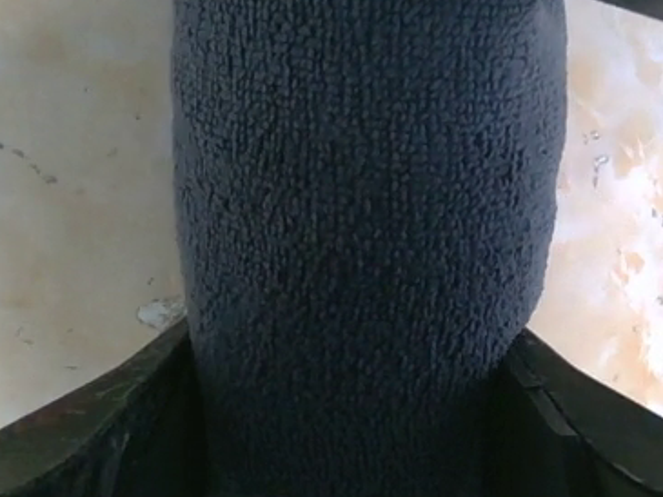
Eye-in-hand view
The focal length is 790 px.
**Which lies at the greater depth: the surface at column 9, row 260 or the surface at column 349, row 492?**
The surface at column 9, row 260

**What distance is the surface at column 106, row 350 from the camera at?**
Around 14.8 cm

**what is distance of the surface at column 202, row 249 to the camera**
Around 10.7 cm

